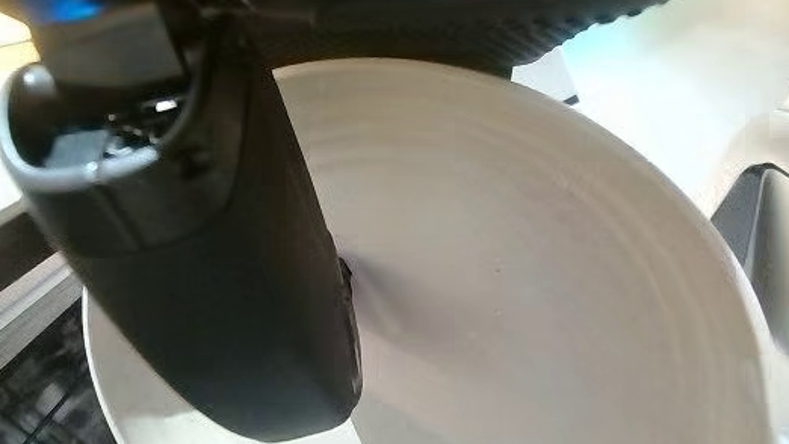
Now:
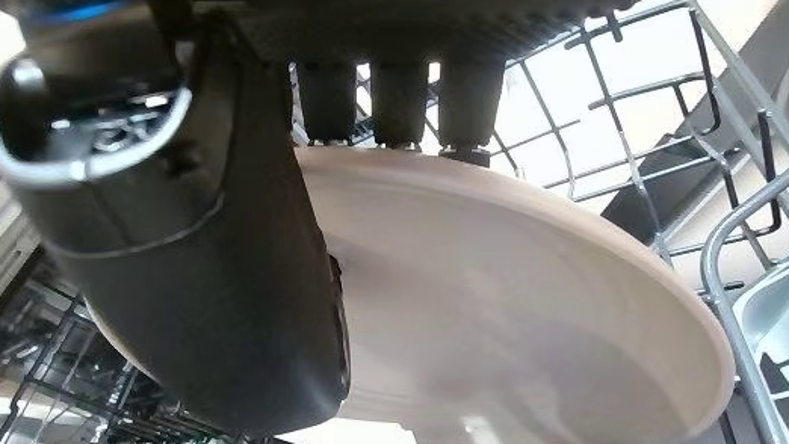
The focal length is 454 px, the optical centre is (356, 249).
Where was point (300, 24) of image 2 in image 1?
on the gripper
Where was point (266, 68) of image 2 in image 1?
on the gripper
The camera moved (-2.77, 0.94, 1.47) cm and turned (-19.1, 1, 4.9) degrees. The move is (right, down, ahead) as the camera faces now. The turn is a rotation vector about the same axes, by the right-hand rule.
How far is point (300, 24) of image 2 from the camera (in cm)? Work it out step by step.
Same point in image 1: it moves with the camera, so can't triangulate
Depth: about 5.7 cm
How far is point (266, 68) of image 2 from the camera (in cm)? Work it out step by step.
Same point in image 1: it moves with the camera, so can't triangulate
Depth: about 6.2 cm
